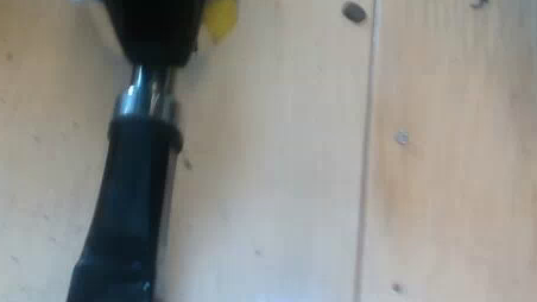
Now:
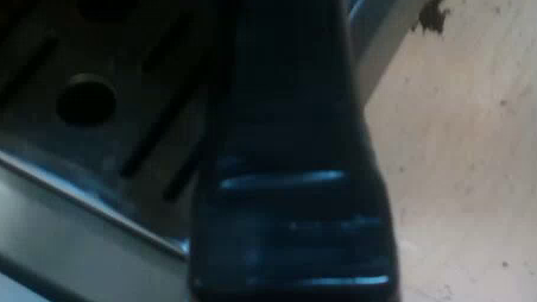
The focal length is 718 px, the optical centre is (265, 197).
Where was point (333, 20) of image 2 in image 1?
moved
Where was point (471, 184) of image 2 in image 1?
out of view
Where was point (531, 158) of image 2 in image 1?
out of view
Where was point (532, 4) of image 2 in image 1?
out of view
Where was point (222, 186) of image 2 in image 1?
moved
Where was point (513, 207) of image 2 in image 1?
out of view
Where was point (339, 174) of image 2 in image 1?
moved
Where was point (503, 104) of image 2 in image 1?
out of view
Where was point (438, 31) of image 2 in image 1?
out of view
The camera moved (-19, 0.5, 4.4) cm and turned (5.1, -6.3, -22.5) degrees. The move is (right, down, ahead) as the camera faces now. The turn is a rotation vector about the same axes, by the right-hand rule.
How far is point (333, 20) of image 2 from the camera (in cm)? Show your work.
In image 1: it moved, so can't triangulate
Estimated depth ~ 11.1 cm
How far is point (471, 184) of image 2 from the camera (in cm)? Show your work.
In image 1: out of view, so can't triangulate
Estimated depth ~ 29.1 cm
